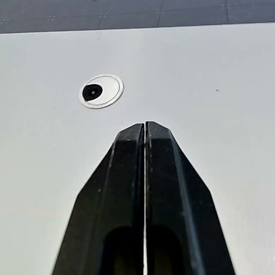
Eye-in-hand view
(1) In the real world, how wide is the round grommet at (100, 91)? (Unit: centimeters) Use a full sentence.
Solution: Measured across, the round grommet at (100, 91) comes to 6.1 cm.
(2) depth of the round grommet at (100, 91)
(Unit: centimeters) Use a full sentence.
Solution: From where the picture was taken, the round grommet at (100, 91) is about 29.1 cm away.
